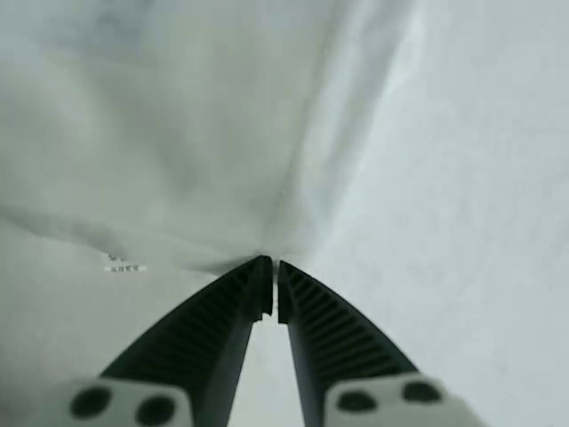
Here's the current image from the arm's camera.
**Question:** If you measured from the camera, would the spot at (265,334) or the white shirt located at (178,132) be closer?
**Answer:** The white shirt located at (178,132)

